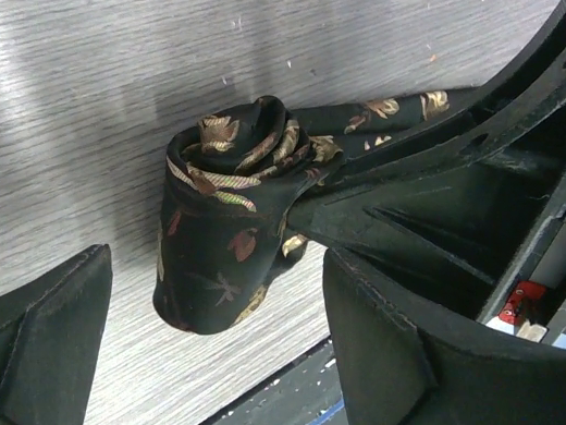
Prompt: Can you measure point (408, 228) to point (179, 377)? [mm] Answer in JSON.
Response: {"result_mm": 137}

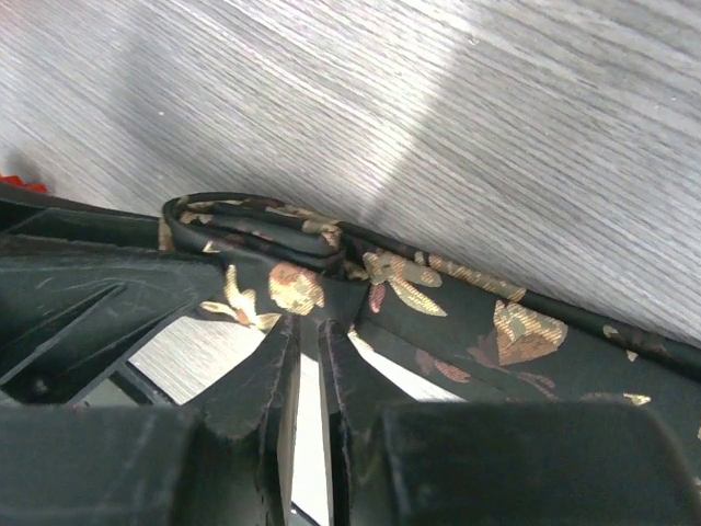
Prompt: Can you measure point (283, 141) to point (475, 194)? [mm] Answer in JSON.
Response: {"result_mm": 71}

